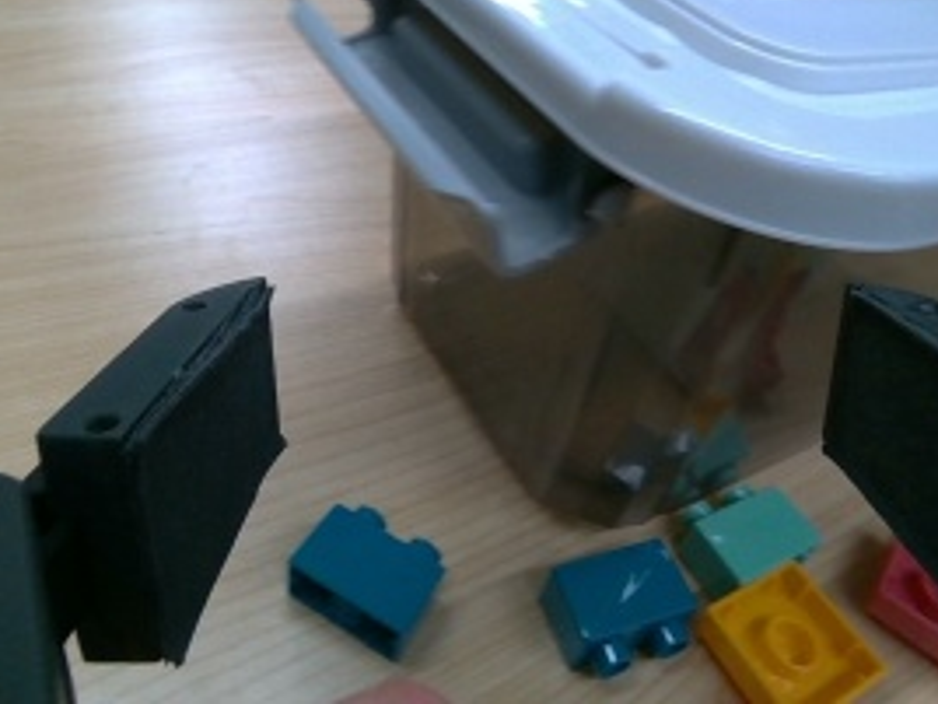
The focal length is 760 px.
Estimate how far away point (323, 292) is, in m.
0.261
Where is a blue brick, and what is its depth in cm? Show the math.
Pixel: (365, 572)
Edge pixels: (306, 540), (424, 609)
Size in the image = √((424 − 306)² + (609 − 540)²) = 137 px
True size ≈ 3.1 cm
Distance from the camera = focal length × true size ÷ size in the image = 760 × 3.1 ÷ 137 = 17.2 cm
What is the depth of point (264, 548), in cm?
18.9
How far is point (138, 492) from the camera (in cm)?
6.4
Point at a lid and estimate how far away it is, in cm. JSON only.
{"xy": [869, 82], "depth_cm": 14.0}
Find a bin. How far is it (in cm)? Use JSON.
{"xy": [736, 92], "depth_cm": 12.6}
